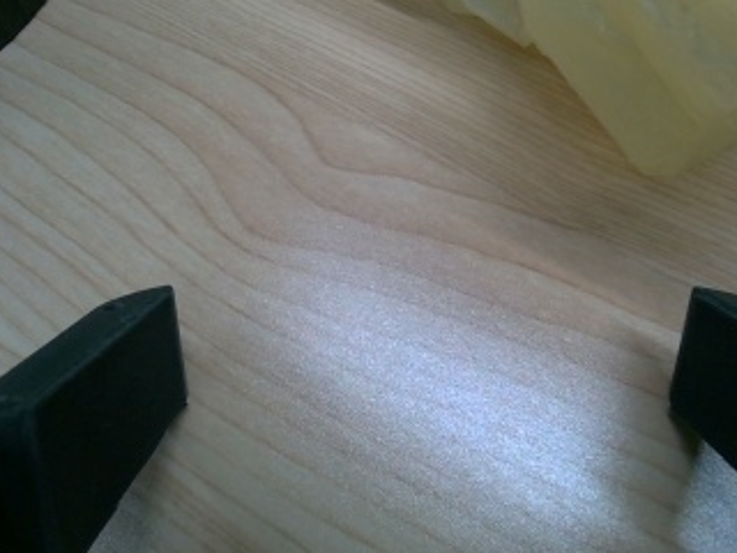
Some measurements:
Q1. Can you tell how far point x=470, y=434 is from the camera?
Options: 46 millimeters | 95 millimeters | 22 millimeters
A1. 95 millimeters

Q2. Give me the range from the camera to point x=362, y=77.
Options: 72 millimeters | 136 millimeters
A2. 136 millimeters

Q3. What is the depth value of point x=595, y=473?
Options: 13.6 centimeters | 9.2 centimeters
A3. 9.2 centimeters

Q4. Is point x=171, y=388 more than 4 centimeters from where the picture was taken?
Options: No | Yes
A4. Yes

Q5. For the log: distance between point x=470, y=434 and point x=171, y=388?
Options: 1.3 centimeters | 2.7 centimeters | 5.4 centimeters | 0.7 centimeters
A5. 5.4 centimeters

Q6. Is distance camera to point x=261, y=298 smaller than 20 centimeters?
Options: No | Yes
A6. Yes

